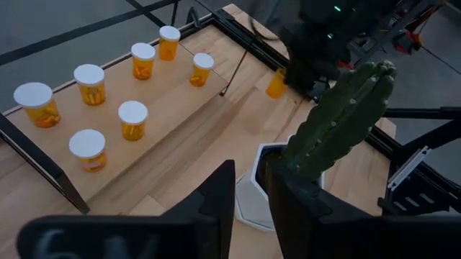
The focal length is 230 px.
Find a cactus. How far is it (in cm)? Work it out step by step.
Location: (349, 110)
Opposite edges: (319, 101), (366, 135)
Size in pixels = √((366 − 319)² + (135 − 101)²) = 58 px
Real size ≈ 6.5 cm
Depth = focal length × real size ÷ size in pixels = 230 × 6.5 ÷ 58 = 25.8 cm
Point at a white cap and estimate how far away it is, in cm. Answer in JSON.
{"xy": [32, 96], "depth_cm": 33.9}
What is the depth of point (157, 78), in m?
0.522
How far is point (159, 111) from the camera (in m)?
0.477
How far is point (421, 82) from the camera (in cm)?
294.8
